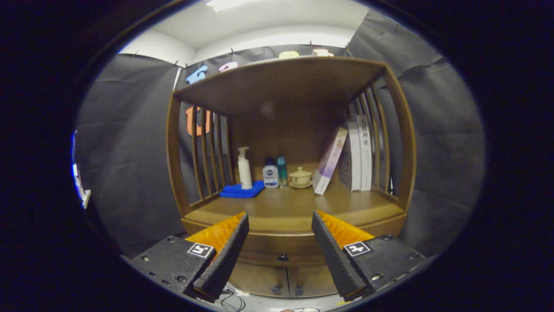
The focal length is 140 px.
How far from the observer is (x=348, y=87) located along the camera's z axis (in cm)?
33.2

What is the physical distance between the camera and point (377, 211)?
0.24 m

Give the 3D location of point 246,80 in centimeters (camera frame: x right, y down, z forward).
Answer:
(-8.6, -21.7, 28.5)

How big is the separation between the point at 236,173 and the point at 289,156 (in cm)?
25.9

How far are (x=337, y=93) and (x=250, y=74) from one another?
291 millimetres

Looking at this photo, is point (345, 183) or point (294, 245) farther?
point (345, 183)

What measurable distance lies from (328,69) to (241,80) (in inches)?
8.16

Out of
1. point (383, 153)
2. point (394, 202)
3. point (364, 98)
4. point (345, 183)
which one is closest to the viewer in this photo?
point (394, 202)

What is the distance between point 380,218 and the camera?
8.18 inches

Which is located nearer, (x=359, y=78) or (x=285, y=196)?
(x=359, y=78)

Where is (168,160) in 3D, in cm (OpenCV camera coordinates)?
(-27.8, 0.9, 26.0)

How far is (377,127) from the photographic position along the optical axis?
1.056ft

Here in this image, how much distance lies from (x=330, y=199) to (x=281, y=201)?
0.14m

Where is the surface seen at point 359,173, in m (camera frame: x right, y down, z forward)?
(0.244, 0.057, 0.380)

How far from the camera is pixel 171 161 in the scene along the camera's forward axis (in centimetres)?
26.5

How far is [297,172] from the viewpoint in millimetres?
524

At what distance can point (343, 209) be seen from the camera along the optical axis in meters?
0.29

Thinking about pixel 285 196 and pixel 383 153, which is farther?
pixel 285 196

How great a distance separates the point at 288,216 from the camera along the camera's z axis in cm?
30.2

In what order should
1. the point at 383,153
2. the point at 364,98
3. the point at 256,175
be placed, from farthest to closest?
the point at 256,175 > the point at 364,98 > the point at 383,153

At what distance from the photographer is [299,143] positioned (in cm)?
56.4

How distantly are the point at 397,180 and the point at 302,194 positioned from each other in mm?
718

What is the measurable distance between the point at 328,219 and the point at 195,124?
453 mm
